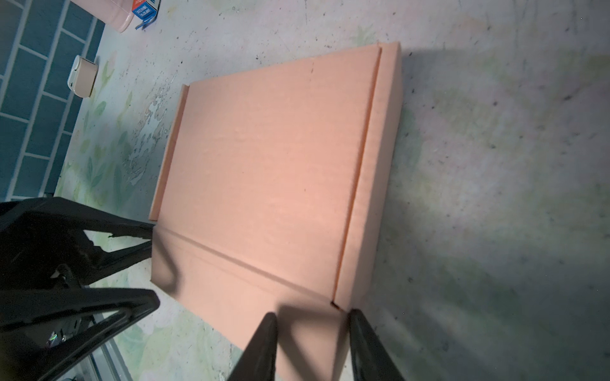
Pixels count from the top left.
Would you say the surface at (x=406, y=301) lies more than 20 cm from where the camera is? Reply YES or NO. NO
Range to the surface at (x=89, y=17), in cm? Looks like 46.4 cm.
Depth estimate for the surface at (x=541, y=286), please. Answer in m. The depth is 0.086 m.
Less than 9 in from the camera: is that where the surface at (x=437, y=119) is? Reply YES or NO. YES
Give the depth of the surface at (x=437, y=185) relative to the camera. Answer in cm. Roughly 10.9 cm.
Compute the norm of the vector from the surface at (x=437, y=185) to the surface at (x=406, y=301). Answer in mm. I'd say 57 mm.
